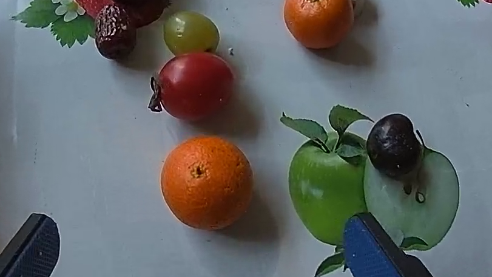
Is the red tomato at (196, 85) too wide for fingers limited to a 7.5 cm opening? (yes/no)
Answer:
no
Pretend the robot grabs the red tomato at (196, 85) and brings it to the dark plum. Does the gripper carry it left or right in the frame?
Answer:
right
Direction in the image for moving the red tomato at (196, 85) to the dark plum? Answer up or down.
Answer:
down
